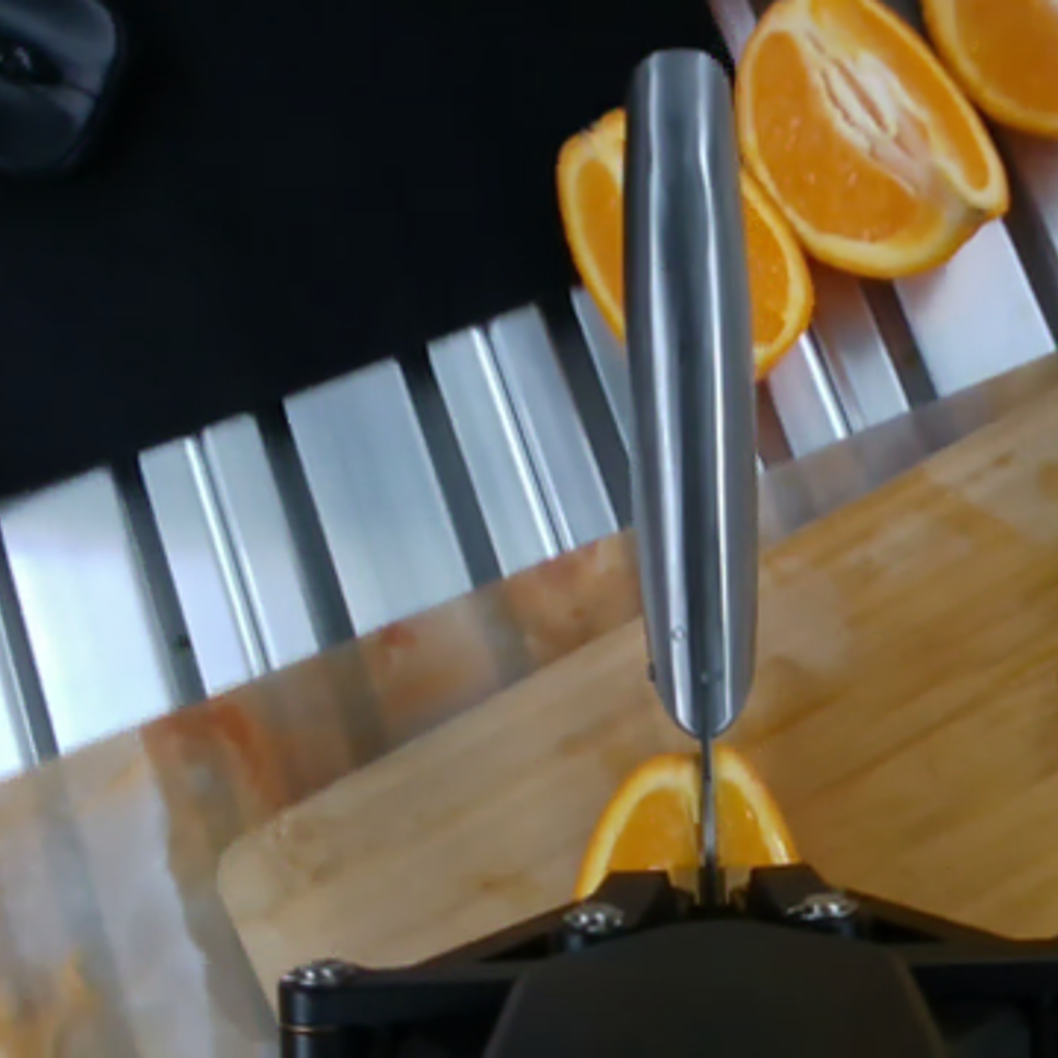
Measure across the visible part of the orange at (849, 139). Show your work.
Physical span ≈ 5.1 cm
Edge pixels: (772, 196), (943, 71)
Span in the image = √((943 − 772)² + (196 − 71)²) = 212 px
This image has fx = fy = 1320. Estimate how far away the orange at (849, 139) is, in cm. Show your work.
Depth = focal length × physical span ÷ span in the image = 1320 × 5.1 ÷ 212 = 31.8 cm
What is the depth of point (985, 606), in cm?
31.0
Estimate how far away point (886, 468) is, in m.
0.333
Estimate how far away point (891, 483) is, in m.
0.317
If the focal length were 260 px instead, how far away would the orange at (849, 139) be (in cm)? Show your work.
Depth = focal length × physical span ÷ span in the image = 260 × 5.1 ÷ 212 = 6.3 cm
